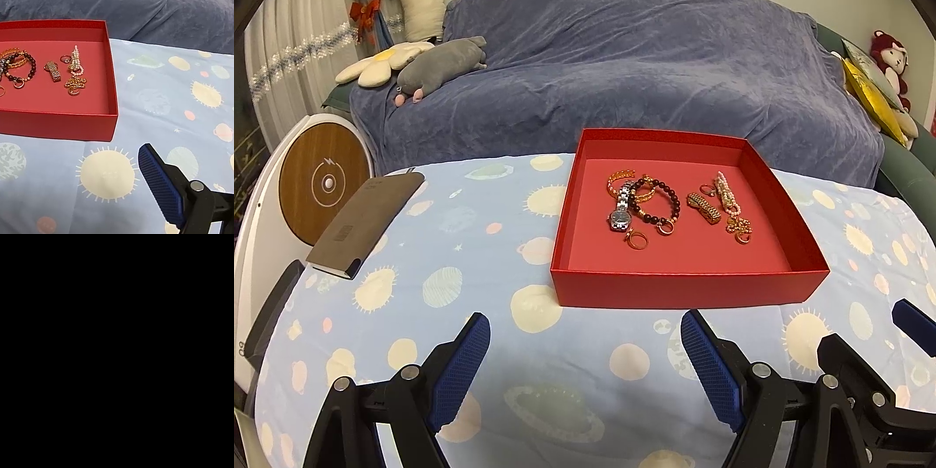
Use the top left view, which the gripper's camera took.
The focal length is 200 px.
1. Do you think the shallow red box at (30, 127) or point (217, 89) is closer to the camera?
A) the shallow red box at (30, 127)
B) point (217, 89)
A
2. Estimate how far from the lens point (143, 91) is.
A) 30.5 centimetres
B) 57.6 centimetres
A
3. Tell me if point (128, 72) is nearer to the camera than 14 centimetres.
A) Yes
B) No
B
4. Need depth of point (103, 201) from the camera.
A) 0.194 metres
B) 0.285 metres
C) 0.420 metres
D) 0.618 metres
A
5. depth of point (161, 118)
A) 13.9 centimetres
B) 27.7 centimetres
B
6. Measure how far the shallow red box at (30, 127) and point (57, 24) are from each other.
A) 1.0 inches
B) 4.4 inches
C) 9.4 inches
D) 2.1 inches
C
